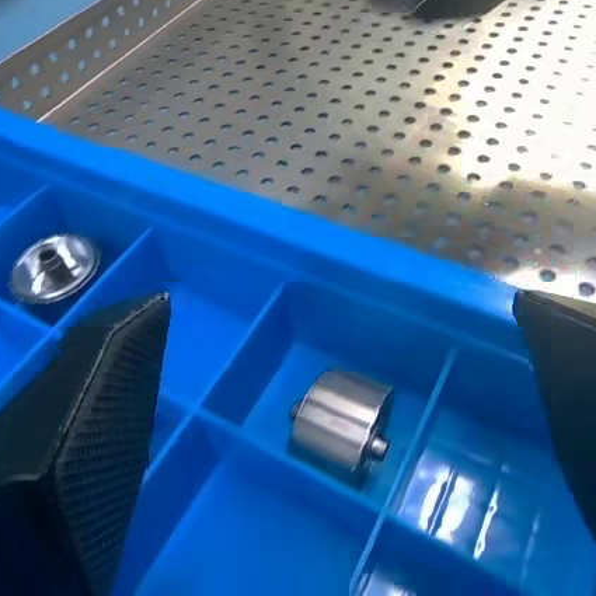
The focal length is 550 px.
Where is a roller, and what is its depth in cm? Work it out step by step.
Pixel: (338, 420)
Opposite edges: (303, 398), (389, 445)
Size in pixels = √((389 − 303)² + (445 − 398)²) = 98 px
Physical size ≈ 2.7 cm
Depth = focal length × physical size ÷ size in pixels = 550 × 2.7 ÷ 98 = 15.2 cm
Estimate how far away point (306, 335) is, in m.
0.192
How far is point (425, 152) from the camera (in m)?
0.281
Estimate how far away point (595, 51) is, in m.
0.328
